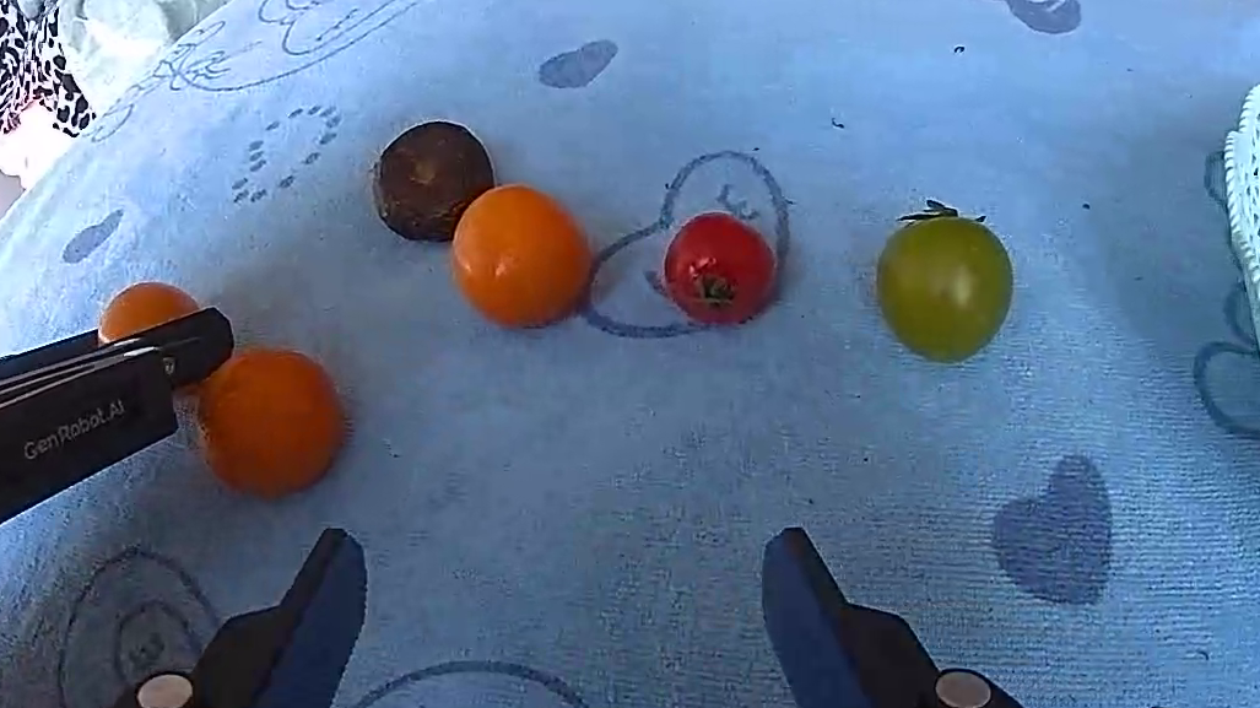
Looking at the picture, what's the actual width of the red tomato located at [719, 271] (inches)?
1in
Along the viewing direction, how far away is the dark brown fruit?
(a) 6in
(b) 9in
b
